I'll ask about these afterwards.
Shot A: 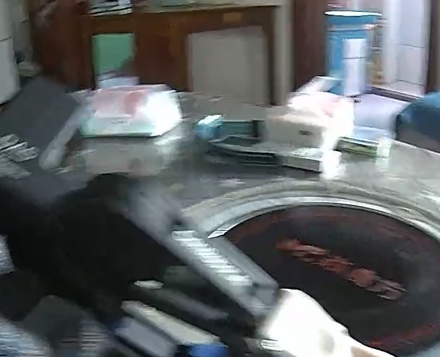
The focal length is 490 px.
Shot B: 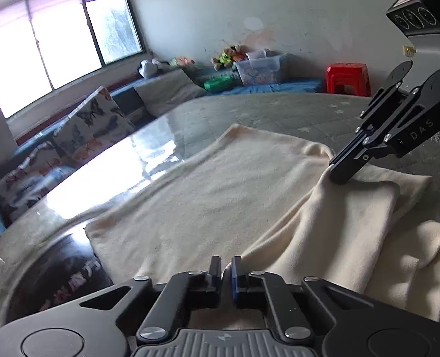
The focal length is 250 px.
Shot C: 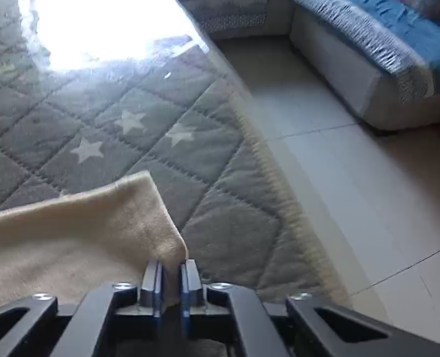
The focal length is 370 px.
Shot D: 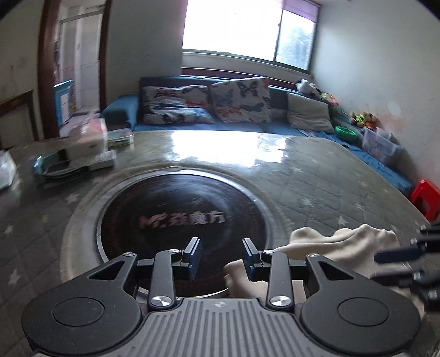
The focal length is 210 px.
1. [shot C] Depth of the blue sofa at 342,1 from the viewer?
53.0 inches
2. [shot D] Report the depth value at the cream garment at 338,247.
8.6 inches
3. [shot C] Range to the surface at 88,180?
8.6 inches
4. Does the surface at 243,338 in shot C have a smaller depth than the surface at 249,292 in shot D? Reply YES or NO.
YES
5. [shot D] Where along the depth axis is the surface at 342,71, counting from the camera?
81.8 inches
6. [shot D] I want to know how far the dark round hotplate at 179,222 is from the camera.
10.4 inches
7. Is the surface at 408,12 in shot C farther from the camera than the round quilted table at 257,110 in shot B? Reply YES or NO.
YES
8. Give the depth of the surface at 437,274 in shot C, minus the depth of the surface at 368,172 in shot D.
19.2 inches
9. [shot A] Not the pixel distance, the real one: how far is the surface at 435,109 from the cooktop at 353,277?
48.0 inches
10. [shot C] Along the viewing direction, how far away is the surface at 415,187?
48.2 inches
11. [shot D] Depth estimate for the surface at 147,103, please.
62.6 inches
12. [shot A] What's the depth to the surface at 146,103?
27.8 inches
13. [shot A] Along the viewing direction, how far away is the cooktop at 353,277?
15.0 inches
